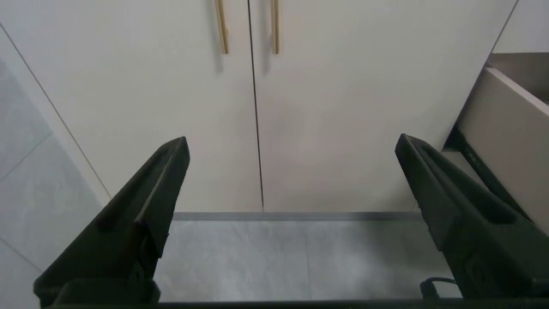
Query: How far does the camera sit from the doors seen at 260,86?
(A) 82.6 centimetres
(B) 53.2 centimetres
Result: B
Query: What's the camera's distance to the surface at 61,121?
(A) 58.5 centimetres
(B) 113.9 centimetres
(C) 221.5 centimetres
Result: A
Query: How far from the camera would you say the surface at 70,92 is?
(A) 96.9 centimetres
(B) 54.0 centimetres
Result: B
